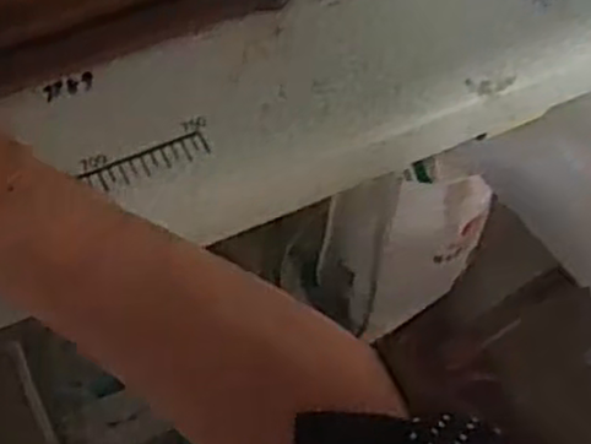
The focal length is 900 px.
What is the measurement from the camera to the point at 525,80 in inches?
18.44

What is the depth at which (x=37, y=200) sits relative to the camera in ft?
1.12

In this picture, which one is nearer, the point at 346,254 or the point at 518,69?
the point at 518,69

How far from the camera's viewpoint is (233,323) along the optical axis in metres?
0.33

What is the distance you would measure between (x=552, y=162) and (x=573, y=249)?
7.1 cm

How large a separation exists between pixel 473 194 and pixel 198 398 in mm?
746

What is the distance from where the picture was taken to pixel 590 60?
487mm

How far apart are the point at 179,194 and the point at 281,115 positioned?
63mm

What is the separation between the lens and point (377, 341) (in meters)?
1.15

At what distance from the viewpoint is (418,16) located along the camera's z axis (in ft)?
1.53

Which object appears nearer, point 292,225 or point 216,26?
point 216,26

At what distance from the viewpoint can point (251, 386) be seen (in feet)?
1.06

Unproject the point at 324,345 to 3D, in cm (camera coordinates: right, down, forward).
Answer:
(1.0, 4.6, 34.2)

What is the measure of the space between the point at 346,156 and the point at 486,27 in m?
0.11

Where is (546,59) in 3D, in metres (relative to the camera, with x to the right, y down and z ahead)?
(0.124, -0.082, 0.475)

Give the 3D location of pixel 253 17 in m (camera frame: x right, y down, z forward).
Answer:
(-0.021, -0.101, 0.447)

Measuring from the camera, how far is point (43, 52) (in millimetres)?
414

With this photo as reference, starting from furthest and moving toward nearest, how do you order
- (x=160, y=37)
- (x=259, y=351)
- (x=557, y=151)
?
(x=557, y=151) > (x=160, y=37) > (x=259, y=351)

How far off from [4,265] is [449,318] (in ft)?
2.81

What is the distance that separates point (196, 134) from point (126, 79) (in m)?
0.04

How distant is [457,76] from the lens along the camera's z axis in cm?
45.7

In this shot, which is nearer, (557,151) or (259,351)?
(259,351)

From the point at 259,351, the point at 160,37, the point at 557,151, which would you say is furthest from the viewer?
the point at 557,151
